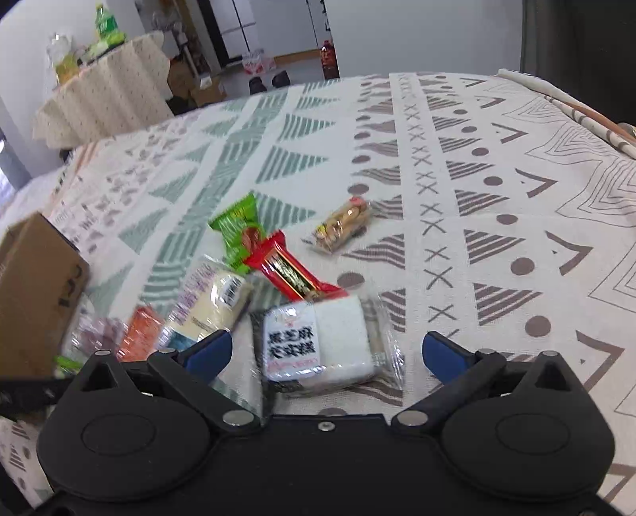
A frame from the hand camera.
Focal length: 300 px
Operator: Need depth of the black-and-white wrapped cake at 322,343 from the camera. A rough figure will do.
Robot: roughly 0.15 m
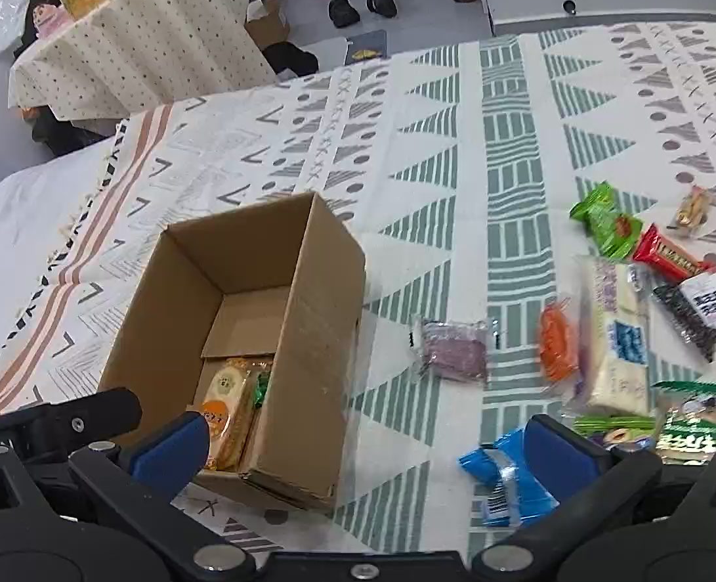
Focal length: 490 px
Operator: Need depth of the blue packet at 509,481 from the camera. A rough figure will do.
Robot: roughly 0.25 m
